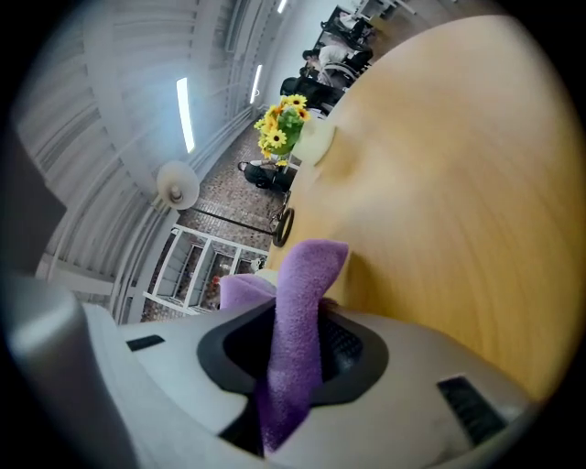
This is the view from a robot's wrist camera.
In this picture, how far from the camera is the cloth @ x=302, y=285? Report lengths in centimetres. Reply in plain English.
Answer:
Measured from the camera, the cloth @ x=302, y=285 is 9 centimetres away.
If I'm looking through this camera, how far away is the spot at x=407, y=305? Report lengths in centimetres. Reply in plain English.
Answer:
The camera is separated from the spot at x=407, y=305 by 7 centimetres.
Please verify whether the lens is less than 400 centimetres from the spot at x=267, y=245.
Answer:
yes
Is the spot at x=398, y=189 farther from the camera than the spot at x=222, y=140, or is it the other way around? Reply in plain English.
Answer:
Of the spot at x=398, y=189 and the spot at x=222, y=140, the one with the larger depth is the spot at x=222, y=140.
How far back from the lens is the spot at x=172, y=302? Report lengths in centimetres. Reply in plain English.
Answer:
The distance from the camera to the spot at x=172, y=302 is 155 centimetres.
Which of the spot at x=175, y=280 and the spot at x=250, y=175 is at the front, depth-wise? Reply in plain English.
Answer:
Between the spot at x=175, y=280 and the spot at x=250, y=175, the one that comes first in depth is the spot at x=175, y=280.
